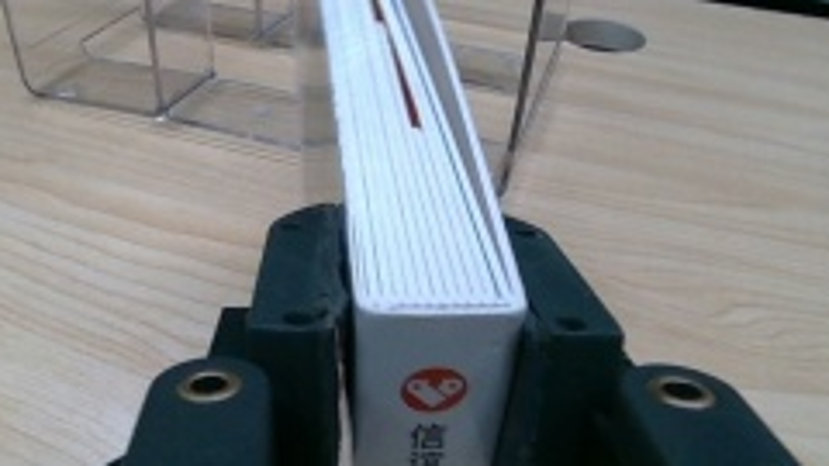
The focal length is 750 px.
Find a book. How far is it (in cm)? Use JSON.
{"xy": [405, 160], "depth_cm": 9.8}
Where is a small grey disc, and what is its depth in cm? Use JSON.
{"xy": [602, 36], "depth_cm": 43.9}
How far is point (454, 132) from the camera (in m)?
0.10
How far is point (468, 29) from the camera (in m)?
0.45
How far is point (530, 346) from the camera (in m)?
0.08
